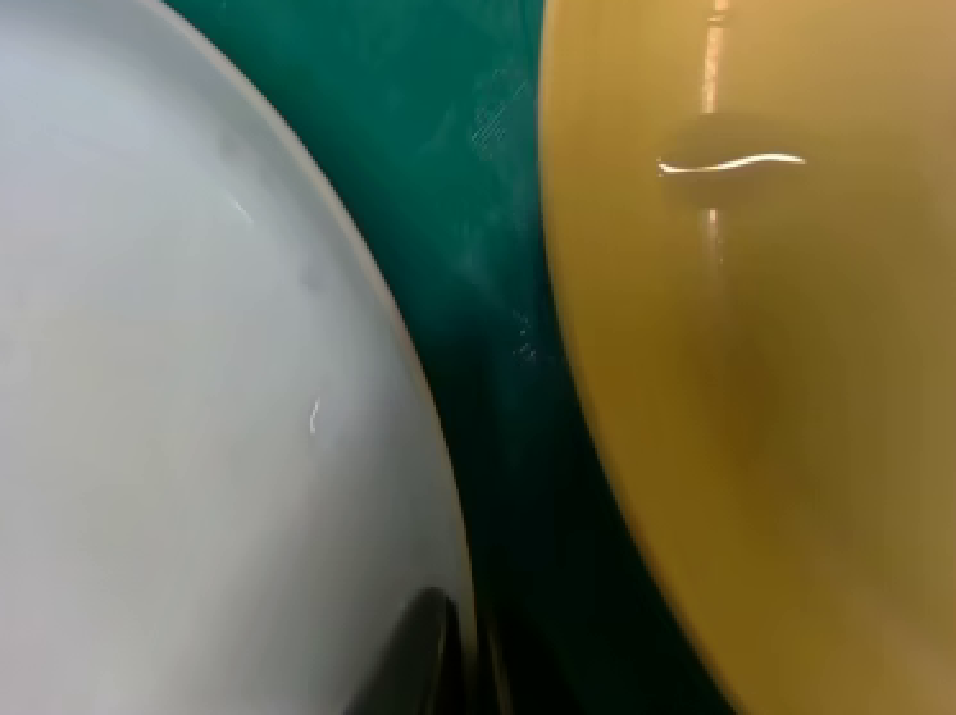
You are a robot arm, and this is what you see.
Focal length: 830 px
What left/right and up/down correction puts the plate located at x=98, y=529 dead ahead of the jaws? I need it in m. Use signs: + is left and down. (0.049, -0.002)
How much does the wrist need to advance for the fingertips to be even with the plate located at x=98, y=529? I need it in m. 0.017
